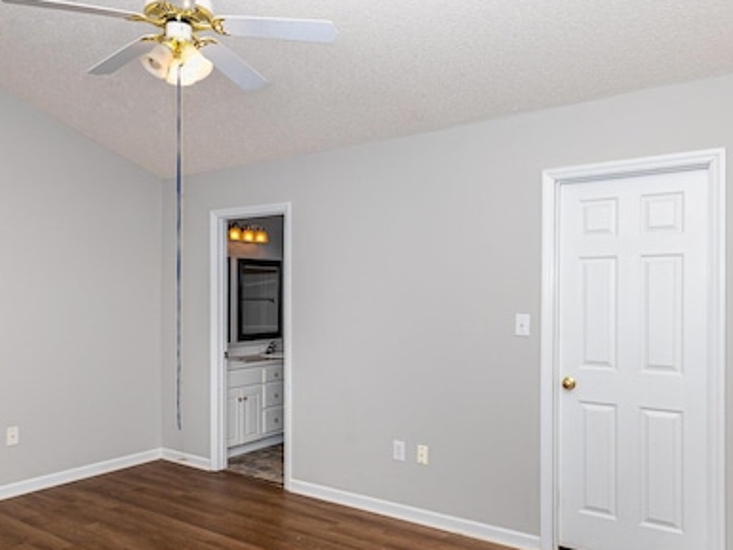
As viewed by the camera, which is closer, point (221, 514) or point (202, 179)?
point (221, 514)

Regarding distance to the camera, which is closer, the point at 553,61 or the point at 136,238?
the point at 553,61

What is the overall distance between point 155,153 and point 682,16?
3485 millimetres

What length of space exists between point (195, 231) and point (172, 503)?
6.90 ft

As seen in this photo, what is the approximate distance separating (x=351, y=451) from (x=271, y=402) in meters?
1.59

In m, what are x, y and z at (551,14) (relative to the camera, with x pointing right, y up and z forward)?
(0.75, 1.07, 2.73)

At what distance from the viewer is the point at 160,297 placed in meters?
5.13

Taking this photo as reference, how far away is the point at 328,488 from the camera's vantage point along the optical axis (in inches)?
163

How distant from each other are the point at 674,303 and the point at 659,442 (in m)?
0.68

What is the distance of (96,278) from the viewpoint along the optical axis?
4656 millimetres

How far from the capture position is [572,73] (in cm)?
310

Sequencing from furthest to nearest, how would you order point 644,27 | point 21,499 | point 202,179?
point 202,179 → point 21,499 → point 644,27

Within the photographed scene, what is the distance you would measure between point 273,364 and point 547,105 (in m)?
3.21

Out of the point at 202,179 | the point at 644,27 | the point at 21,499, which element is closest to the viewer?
the point at 644,27

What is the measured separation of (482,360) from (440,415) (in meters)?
0.43

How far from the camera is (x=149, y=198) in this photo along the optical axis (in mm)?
5068

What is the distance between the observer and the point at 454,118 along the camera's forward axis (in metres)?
3.64

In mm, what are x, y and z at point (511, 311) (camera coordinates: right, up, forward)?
(782, -204, 3477)

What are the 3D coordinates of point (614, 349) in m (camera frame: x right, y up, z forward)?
(1.26, -0.39, 3.28)

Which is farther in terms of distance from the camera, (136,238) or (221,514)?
(136,238)

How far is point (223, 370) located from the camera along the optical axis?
16.0 ft

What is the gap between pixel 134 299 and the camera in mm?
4925

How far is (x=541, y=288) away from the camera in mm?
3377
